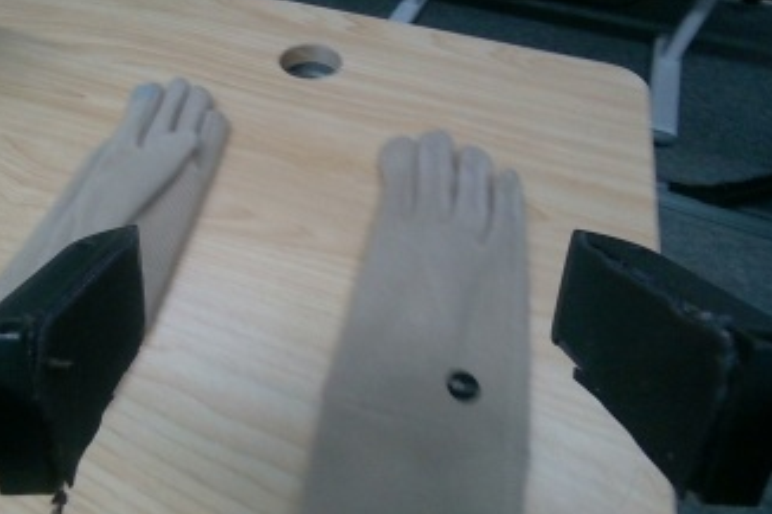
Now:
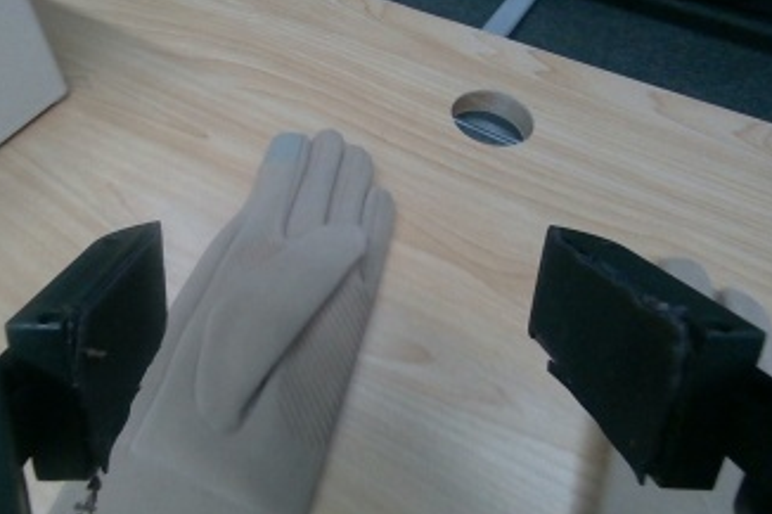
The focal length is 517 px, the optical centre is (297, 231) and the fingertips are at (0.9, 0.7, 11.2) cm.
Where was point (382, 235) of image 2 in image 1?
[216, 141]
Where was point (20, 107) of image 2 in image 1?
out of view
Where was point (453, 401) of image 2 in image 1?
[268, 238]
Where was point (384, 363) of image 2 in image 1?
[217, 222]
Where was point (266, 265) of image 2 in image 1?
[123, 165]
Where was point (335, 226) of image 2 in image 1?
[175, 134]
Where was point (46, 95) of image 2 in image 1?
out of view
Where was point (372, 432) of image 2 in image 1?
[207, 263]
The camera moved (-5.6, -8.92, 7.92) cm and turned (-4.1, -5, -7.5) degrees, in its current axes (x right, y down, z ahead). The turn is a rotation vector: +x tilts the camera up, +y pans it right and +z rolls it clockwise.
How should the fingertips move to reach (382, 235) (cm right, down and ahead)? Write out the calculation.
In image 1: (216, 141)
Lens distortion: small
Without the rotation = (216, 141) rotated by (4.1, 5, 7.5) degrees = (276, 96)
Parallax in y = 96 - 235 = -139 px
Pixels from centre = 96 - 231 = -135 px
Depth = (focal length * move down - pixels from centre * move ahead) / parallax = (517 * (-8.92) - (-135) * 7.92) / (-139) = (-4611.64 - (-1069.2)) / (-139) = -3542.44 / (-139) = 25.5 cm
Right of the camera = (x - centre x) * depth / focal length = (382 - 297) * 25.5 / 517 = 4.2 cm
Down from the camera = (y - centre y) * depth / focal length = (235 - 231) * 25.5 / 517 = 0.2 cm
From the fingertips = (right, down, depth) - fingertips = (4.2, 0.2, 25.5) - (0.9, 0.7, 11.2) = (3.3, -0.5, 14.3) cm
Between the fingers? no
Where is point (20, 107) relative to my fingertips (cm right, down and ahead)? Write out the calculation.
In image 1: out of view, so can't triangulate
Estimated depth: about 29.6 cm
Right of the camera: about -16.0 cm
Down from the camera: about -7.2 cm
From the fingertips = (right, down, depth) - fingertips = (-16.0, -7.2, 29.6) - (0.9, 0.7, 11.2) = (-16.9, -7.9, 18.4) cm
Between the fingers? no
